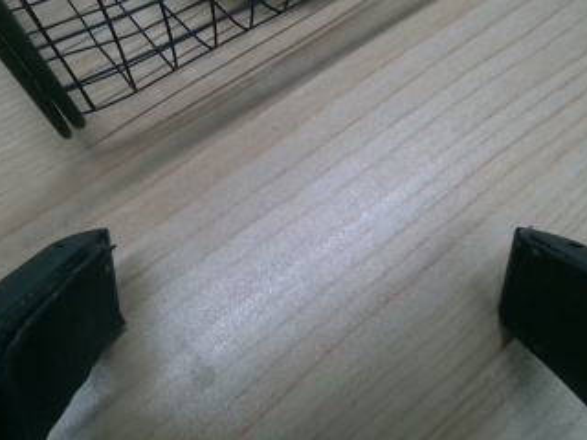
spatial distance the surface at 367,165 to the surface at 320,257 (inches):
1.3
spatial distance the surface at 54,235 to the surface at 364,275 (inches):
3.4
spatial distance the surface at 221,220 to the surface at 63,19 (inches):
3.9
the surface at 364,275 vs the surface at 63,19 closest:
surface at 364,275
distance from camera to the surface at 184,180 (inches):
4.5
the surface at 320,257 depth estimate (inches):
4.3
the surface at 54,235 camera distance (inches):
4.2
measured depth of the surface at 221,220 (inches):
4.4
